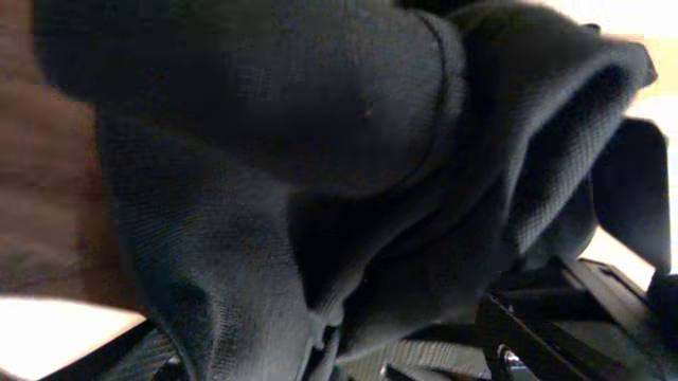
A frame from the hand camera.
the black fabric at column 317, row 126 depth value: 7 cm
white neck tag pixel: not in view
